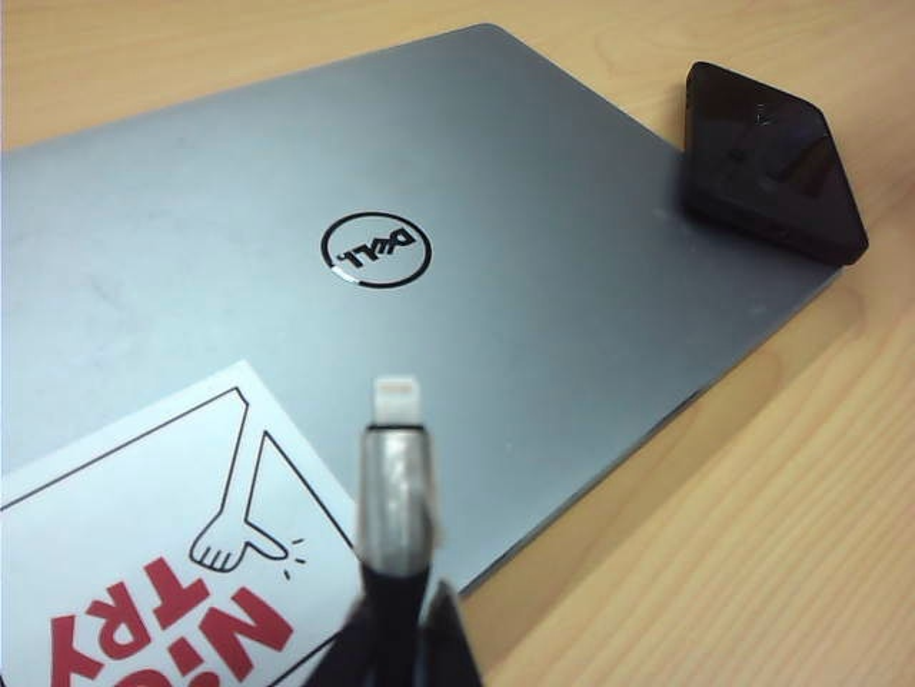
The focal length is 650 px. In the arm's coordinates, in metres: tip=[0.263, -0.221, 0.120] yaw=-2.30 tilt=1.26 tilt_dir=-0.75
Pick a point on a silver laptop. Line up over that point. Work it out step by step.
Silver laptop: pixel (433, 211)
Where the gripper would land: (406, 605)
Error right in the picture ≈ -0.003 m
Error up in the picture ≈ 0.179 m
Picture right, in the arm's axes = (cos(yaw), sin(yaw)) = (cos(-2.30), sin(-2.30)) = (-0.666, -0.746)
Picture up, in the arm's axes = (-sin(yaw), cos(yaw)) = (0.746, -0.666)
Move = error right × picture right + error up × picture up = -0.003 × (-0.666, -0.746) + 0.179 × (0.746, -0.666) = (0.136, -0.117) m
Target = tip + move = (0.263, -0.221) + (0.136, -0.117) = (0.399, -0.338) m
Length of the move = √(0.136² + (-0.117)²) = 0.179 m
Lined up before moving (within 0.02 m)? 0.179 ≥ 0.02, so no
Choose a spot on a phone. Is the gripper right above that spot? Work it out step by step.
Phone: pixel (764, 172)
Where the gripper would land: (406, 605)
Error right in the picture ≈ 0.144 m
Error up in the picture ≈ 0.226 m
Picture right, in the arm's axes = (cos(yaw), sin(yaw)) = (cos(-2.30), sin(-2.30)) = (-0.666, -0.746)
Picture up, in the arm's axes = (-sin(yaw), cos(yaw)) = (0.746, -0.666)
Move = error right × picture right + error up × picture up = 0.144 × (-0.666, -0.746) + 0.226 × (0.746, -0.666) = (0.073, -0.258) m
Target = tip + move = (0.263, -0.221) + (0.073, -0.258) = (0.336, -0.479) m
Length of the move = √(0.073² + (-0.258)²) = 0.268 m
Lined up (within 0.02 m)? 0.268 ≥ 0.02, so no
